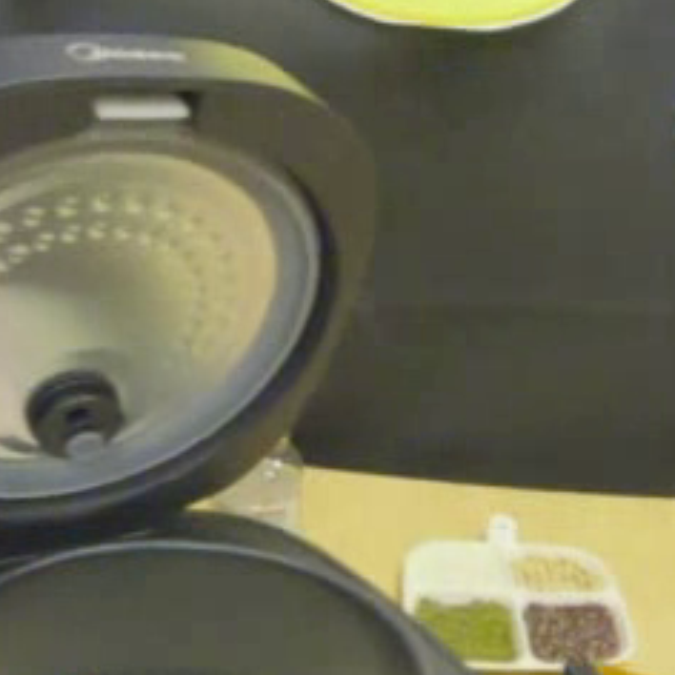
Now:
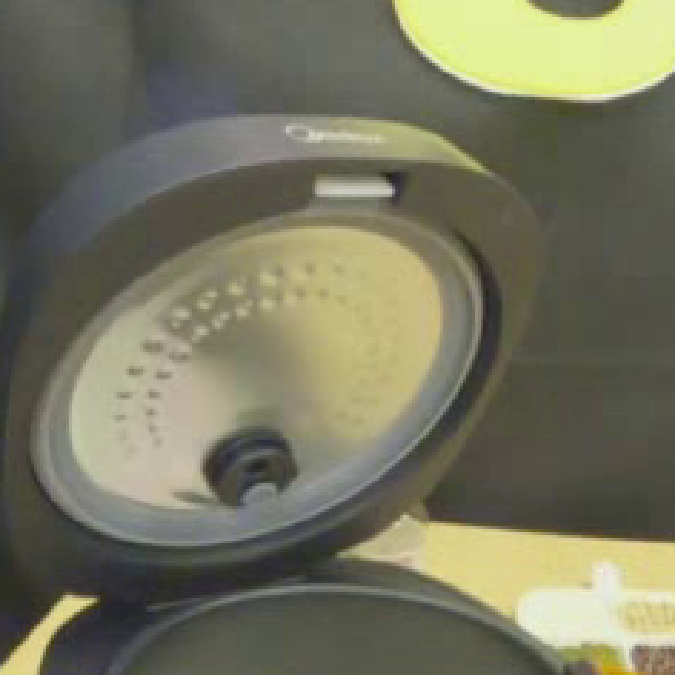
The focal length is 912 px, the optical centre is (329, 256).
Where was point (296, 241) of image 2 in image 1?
[92, 168]
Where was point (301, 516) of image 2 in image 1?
[140, 466]
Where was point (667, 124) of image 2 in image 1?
[566, 55]
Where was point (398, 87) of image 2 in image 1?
[279, 16]
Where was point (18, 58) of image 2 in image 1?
out of view
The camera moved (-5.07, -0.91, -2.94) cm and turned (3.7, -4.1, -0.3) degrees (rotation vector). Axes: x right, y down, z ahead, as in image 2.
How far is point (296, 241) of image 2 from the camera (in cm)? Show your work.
Same point in image 1: (92, 168)
Lens distortion: too large to triangulate
Depth ≈ 36.1 cm
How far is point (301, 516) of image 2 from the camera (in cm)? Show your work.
Same point in image 1: (140, 466)
Lens distortion: too large to triangulate
Depth ≈ 46.1 cm
